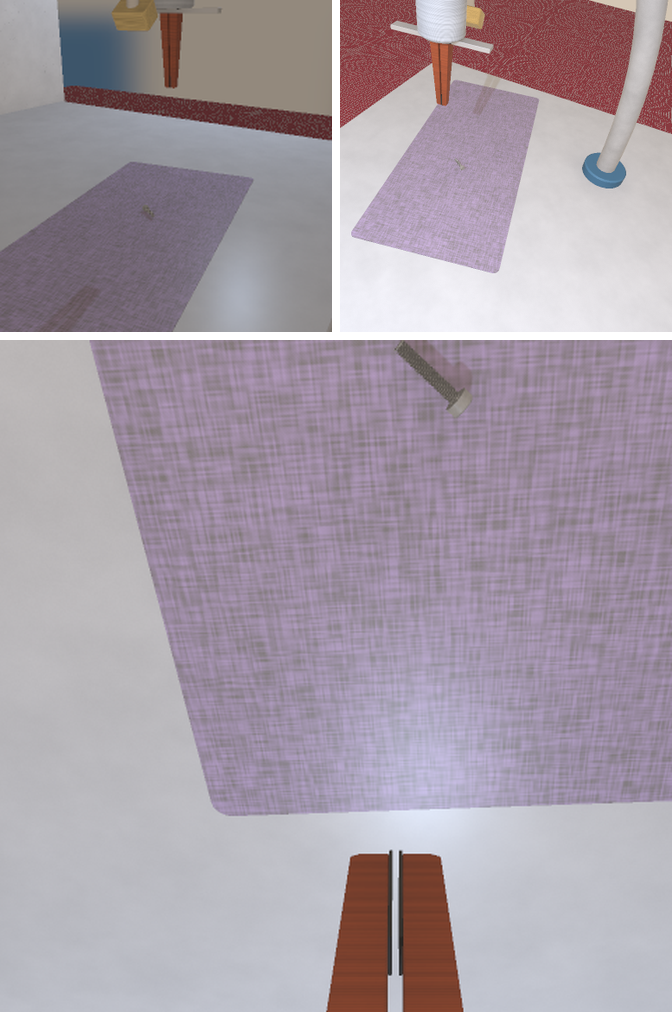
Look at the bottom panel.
Q1. The bolt at [436, 381] — how far ahead of the fingertips along the approach axis?
[A] 5 centimetres
[B] 17 centimetres
[C] 9 centimetres
A1. B

Q2. Is the bolt at [436, 381] located at the right of the gripper, in this picture?
[A] Yes
[B] No
A2. A

